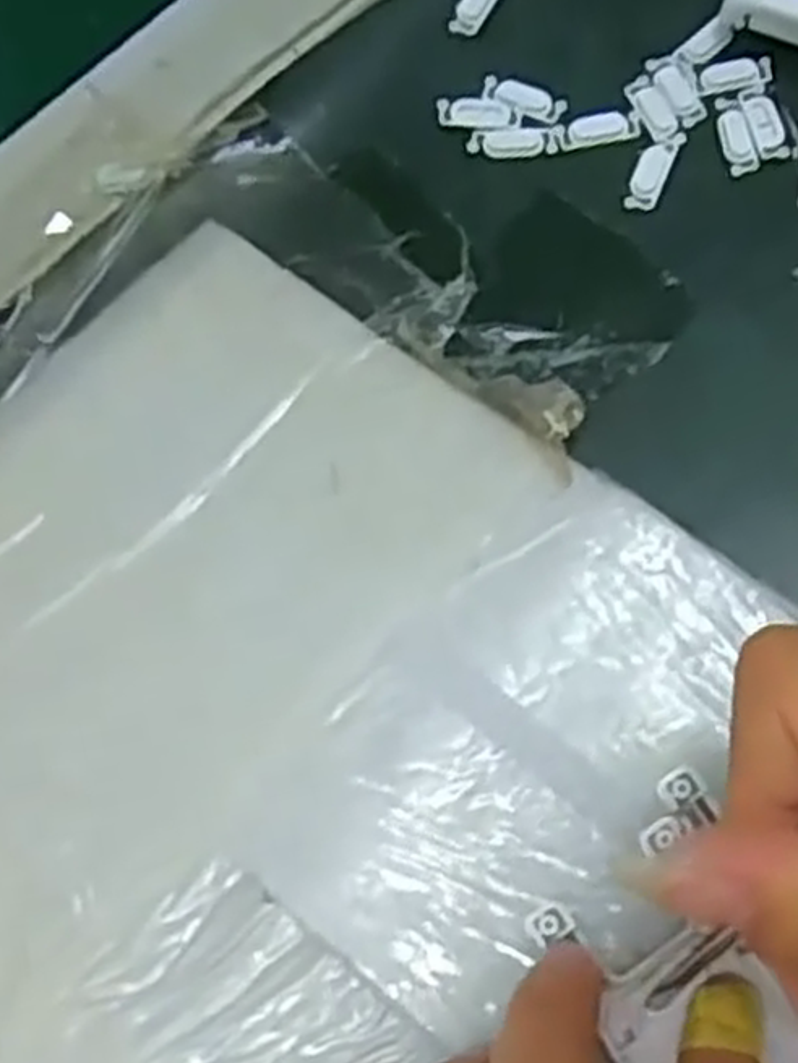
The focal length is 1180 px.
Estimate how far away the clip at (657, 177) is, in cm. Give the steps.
Edge pixels: (678, 132), (643, 212)
Real size ≈ 2.4 cm
Apparent size = √((678 − 643)² + (212 − 132)²) = 87 px
Depth = focal length × real size / apparent size = 1180 × 2.4 / 87 = 32.6 cm
